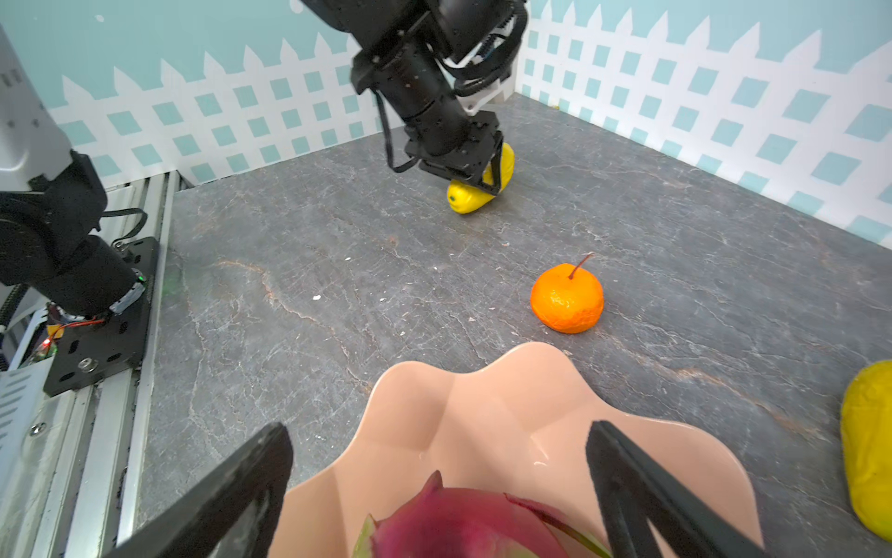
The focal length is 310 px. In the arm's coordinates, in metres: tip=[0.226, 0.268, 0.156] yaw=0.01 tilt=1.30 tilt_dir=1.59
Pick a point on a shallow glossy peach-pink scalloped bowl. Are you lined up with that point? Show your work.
Shallow glossy peach-pink scalloped bowl: pixel (494, 425)
Where the gripper would land if it went straight down: (442, 505)
Gap right in the image ~ 0.034 m
Gap up in the image ~ 0.051 m
Image right, in the arm's axes = (cos(yaw), sin(yaw)) = (cos(0.01), sin(0.01)) = (1.000, 0.010)
Image up, in the arm's axes = (-sin(yaw), cos(yaw)) = (-0.010, 1.000)
Move = gap right * image right + gap up * image up = 0.034 * (1.000, 0.010) + 0.051 * (-0.010, 1.000) = (0.033, 0.051) m
New position = tip + move = (0.226, 0.268) + (0.033, 0.051) = (0.259, 0.319) m
Distance to move = sqrt(0.033**2 + 0.051**2) = 0.061 m
Lined up (within 0.02 m)? 0.061 >= 0.02, so no
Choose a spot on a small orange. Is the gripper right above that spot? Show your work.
Small orange: pixel (568, 291)
Where the gripper would land if it went straight down: (442, 505)
Gap right in the image ~ 0.110 m
Gap up in the image ~ 0.149 m
Image right, in the arm's axes = (cos(yaw), sin(yaw)) = (cos(0.01), sin(0.01)) = (1.000, 0.010)
Image up, in the arm's axes = (-sin(yaw), cos(yaw)) = (-0.010, 1.000)
Move = gap right * image right + gap up * image up = 0.110 * (1.000, 0.010) + 0.149 * (-0.010, 1.000) = (0.109, 0.150) m
New position = tip + move = (0.226, 0.268) + (0.109, 0.150) = (0.335, 0.418) m
Distance to move = sqrt(0.109**2 + 0.150**2) = 0.185 m
Lined up (within 0.02 m)? 0.185 >= 0.02, so no
